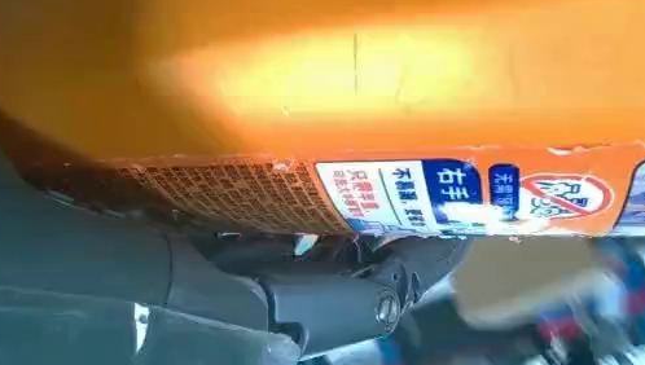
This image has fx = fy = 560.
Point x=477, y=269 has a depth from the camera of 33 inches.
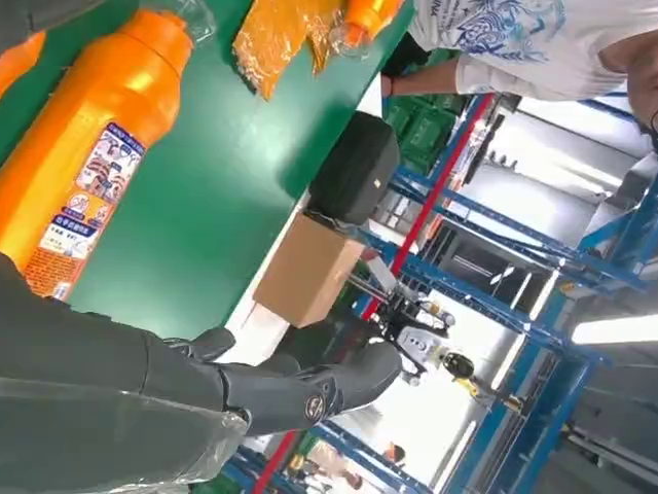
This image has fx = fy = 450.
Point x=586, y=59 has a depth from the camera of 35 inches.
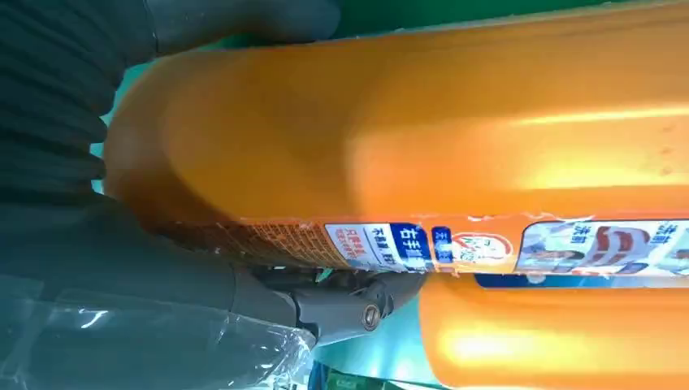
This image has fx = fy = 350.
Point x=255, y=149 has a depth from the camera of 4 inches.
